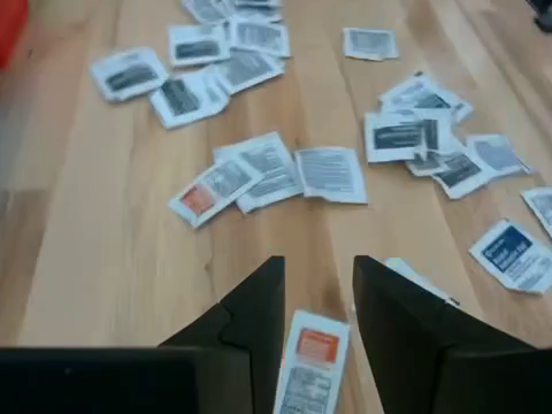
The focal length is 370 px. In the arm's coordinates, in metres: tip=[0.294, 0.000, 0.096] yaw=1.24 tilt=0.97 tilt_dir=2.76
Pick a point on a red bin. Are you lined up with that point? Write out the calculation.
Red bin: at (2, 28)
Spot straight below the gripper: (293, 365)
Offset right in the image ≈ -0.219 m
Offset up in the image ≈ 0.222 m
Image right, in the arm's axes = (cos(yaw), sin(yaw)) = (cos(1.24), sin(1.24)) = (0.325, 0.946)
Image up, in the arm's axes = (-sin(yaw), cos(yaw)) = (-0.946, 0.325)
Move = offset right × image right + offset up × image up = -0.219 × (0.325, 0.946) + 0.222 × (-0.946, 0.325) = (-0.281, -0.135) m
Goal = tip + move = (0.294, 0.000) + (-0.281, -0.135) = (0.013, -0.135) m
Length of the move = √((-0.281)² + (-0.135)²) = 0.312 m
Lined up (within 0.02 m)? 0.312 ≥ 0.02, so no
